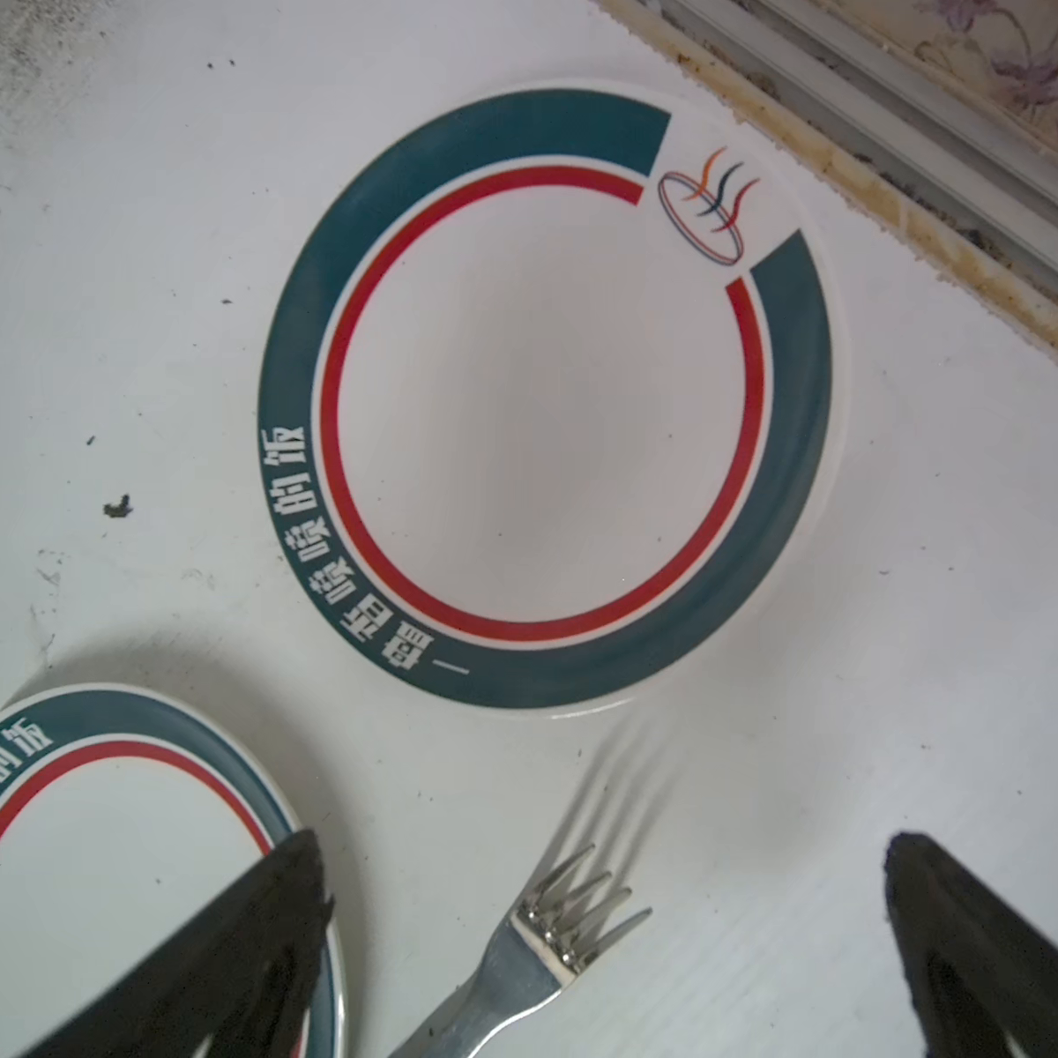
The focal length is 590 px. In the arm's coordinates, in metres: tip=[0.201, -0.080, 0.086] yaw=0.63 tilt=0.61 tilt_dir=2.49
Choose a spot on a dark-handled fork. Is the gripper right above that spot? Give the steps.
Dark-handled fork: pixel (539, 944)
Spot straight below the gripper: (647, 742)
Gap right in the picture ≈ -0.031 m
Gap up in the picture ≈ -0.053 m
Picture right, in the arm's axes = (cos(yaw), sin(yaw)) = (cos(0.63), sin(0.63)) = (0.808, 0.589)
Picture up, in the arm's axes = (-sin(yaw), cos(yaw)) = (-0.589, 0.808)
Move = gap right * picture right + gap up * picture up = -0.031 * (0.808, 0.589) + (-0.053) * (-0.589, 0.808) = (0.006, -0.061) m
New position = tip + move = (0.201, -0.080) + (0.006, -0.061) = (0.207, -0.141) m
Length of the move = sqrt(0.006^2 + (-0.061)^2) = 0.061 m
Lined up (within 0.02 m)? 0.061 >= 0.02, so no
